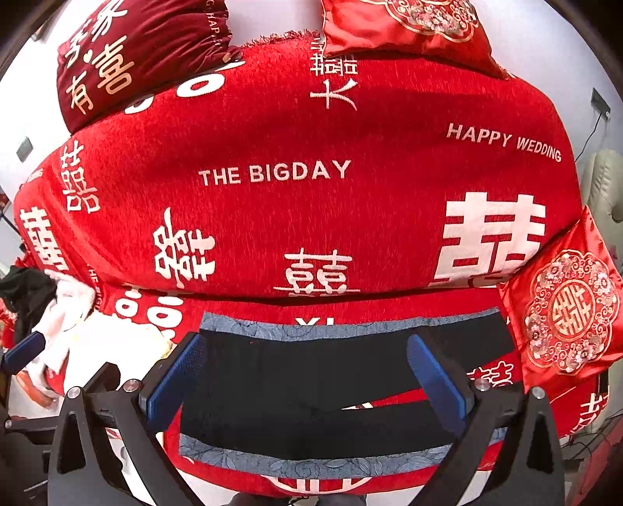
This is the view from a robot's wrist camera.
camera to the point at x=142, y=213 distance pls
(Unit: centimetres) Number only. 50.2
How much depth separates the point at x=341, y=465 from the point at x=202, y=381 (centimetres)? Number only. 11.3
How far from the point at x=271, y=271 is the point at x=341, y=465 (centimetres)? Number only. 46.3
